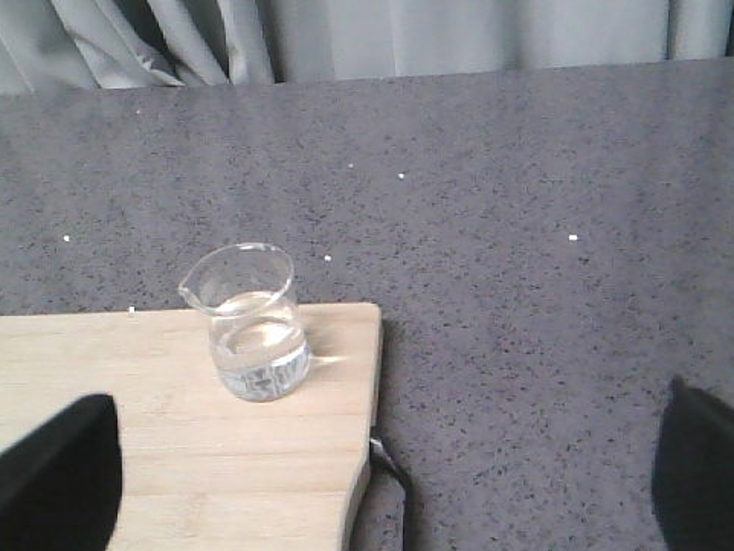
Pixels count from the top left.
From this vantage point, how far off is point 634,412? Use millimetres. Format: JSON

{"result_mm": 349}

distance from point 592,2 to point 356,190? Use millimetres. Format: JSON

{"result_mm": 268}

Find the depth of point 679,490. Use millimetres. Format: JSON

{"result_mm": 98}

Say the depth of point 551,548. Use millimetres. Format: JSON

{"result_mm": 304}

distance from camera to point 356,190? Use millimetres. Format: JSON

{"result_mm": 527}

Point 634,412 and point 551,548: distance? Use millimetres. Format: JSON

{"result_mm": 82}

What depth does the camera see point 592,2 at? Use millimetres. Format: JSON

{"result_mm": 606}

